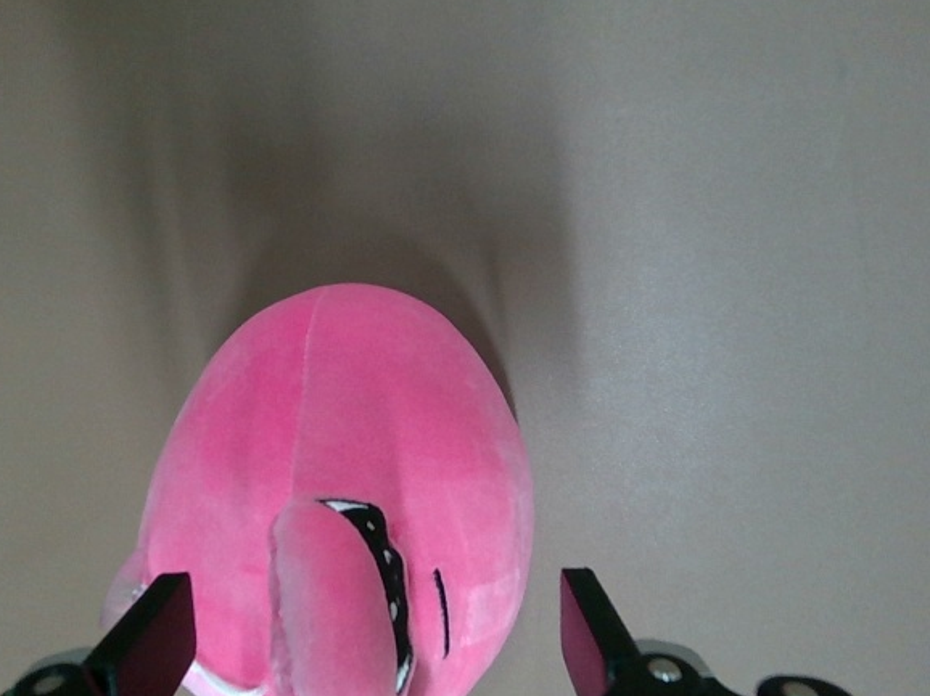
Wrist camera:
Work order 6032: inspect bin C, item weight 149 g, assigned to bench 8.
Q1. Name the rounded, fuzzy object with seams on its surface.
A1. A plush toy

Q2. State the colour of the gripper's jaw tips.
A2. The gripper's jaw tips are mostly black.

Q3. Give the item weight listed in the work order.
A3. 149 g

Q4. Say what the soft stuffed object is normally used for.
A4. It is normally used for cuddling, play or decoration.

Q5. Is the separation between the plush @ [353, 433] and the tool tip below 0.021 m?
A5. No.

